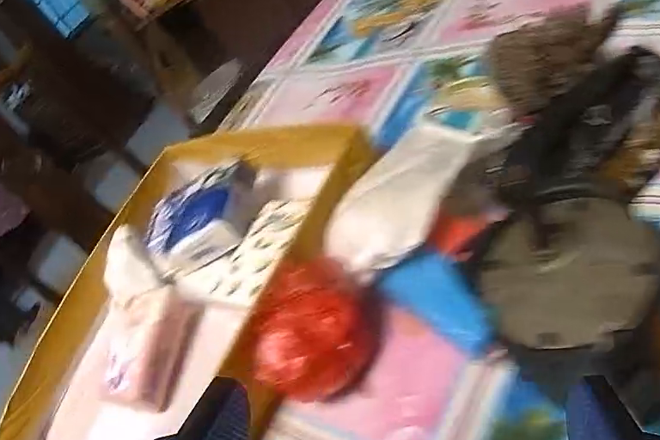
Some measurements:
With scissors working down from the picture's top, which of the blue pack or the white pouch do they reach first?

the white pouch

Pushed sideways the long way to the frame's border, which border does the blue pack hit, right or left?

left

With image rows numbered from the top starting at zero, is the row number of the blue pack smaller than that of the white pouch?

no

Which side border of the image, right or left, has more space between it and the blue pack?

left

